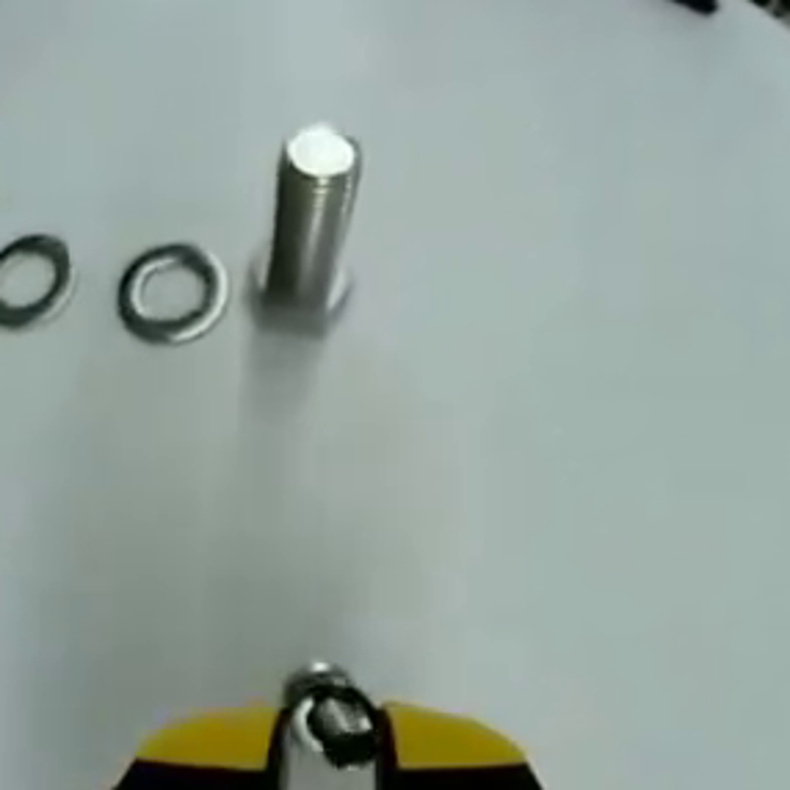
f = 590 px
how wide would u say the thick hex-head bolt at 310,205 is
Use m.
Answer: 0.018 meters.
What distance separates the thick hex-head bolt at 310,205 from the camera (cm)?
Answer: 12.4 centimeters.
